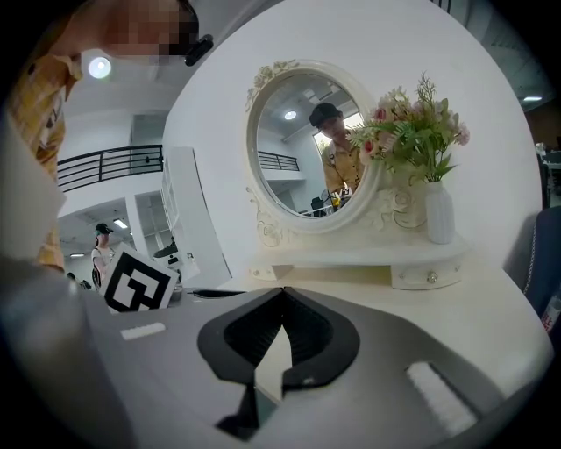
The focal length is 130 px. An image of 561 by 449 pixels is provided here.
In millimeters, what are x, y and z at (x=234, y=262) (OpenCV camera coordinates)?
(-365, 308, 967)

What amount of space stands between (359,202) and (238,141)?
24.17 inches

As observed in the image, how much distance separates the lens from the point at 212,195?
922 mm

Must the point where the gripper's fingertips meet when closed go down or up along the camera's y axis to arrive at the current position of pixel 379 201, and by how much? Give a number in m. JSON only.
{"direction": "up", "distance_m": 0.110}

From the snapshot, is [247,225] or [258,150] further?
[247,225]

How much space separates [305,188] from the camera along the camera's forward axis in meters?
0.466

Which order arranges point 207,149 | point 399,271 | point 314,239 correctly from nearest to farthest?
point 399,271 < point 314,239 < point 207,149

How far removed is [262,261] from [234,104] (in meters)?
0.807

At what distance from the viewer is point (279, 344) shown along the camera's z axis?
0.214 meters

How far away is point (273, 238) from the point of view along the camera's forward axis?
58.9 centimetres

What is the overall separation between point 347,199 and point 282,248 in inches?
13.33

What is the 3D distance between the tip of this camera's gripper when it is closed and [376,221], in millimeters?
347

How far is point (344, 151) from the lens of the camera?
1.127ft

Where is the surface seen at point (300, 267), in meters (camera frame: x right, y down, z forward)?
(0.077, 0.188, 0.533)

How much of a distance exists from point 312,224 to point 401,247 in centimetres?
27.0

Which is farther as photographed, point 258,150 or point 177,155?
point 177,155

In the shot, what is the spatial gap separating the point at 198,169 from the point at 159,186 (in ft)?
6.786

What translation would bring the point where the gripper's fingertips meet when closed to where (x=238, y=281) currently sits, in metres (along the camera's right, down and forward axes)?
(-0.201, 0.234, 0.488)

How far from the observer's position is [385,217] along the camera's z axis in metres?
0.301

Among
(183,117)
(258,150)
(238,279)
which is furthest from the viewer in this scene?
(183,117)

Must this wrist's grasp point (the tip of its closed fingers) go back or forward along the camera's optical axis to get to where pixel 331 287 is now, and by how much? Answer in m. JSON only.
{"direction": "forward", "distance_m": 0.242}

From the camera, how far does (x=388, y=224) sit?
0.298 m

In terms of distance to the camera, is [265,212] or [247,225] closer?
[265,212]

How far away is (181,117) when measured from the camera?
3.775ft

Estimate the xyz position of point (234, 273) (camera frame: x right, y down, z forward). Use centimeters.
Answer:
(-39.6, 42.2, 103.5)

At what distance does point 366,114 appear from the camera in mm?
247

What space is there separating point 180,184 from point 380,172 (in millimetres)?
1288
